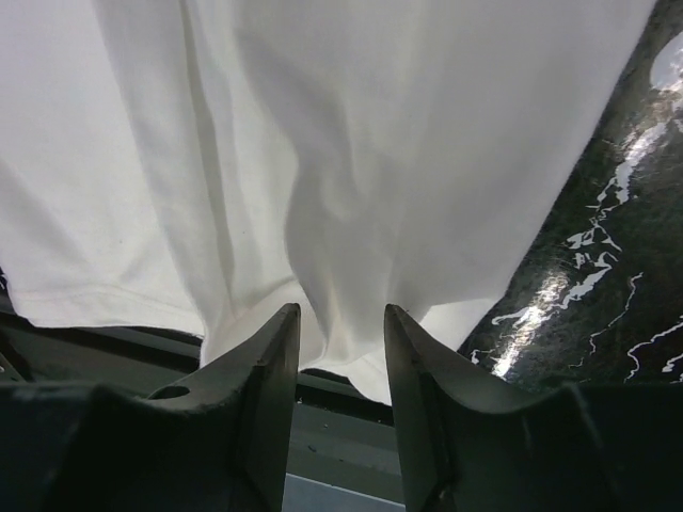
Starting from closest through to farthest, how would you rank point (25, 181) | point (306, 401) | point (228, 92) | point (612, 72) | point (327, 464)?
point (612, 72)
point (228, 92)
point (25, 181)
point (306, 401)
point (327, 464)

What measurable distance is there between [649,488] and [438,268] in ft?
0.401

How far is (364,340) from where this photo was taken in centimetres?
17.3

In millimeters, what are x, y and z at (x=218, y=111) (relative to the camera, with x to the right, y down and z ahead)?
(-42, -49, 136)

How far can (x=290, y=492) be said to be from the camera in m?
0.375

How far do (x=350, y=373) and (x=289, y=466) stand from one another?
17.8 centimetres

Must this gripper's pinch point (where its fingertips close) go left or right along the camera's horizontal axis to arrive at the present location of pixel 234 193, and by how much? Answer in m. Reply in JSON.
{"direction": "left", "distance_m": 0.040}

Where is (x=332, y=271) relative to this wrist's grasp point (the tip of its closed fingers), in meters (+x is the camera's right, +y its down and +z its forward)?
(-0.003, -0.015, 0.012)

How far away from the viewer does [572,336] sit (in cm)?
17.3

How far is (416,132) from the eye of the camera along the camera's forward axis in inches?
5.01

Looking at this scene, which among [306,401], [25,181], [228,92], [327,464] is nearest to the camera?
[228,92]

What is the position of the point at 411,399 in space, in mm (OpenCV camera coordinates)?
(14, 31, 92)

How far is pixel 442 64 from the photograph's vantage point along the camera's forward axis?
112mm

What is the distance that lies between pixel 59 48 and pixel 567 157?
6.36 inches

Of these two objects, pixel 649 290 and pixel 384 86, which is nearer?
pixel 384 86

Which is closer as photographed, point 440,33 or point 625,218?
point 440,33

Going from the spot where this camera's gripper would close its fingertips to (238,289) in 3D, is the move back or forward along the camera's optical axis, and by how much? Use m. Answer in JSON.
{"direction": "forward", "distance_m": 0.039}

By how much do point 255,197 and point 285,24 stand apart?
0.061 m

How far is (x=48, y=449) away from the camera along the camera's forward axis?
0.031m

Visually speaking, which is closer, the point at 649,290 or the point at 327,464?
the point at 649,290

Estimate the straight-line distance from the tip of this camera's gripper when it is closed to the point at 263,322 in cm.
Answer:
5.3

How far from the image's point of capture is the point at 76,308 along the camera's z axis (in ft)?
0.708

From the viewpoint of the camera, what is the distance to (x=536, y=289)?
16.0 cm

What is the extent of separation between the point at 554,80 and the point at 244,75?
0.287 ft

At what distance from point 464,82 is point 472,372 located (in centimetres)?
7.7

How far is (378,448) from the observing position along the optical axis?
27.8 centimetres

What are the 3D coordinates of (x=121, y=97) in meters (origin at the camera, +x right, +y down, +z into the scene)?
(-0.074, -0.054, 0.137)
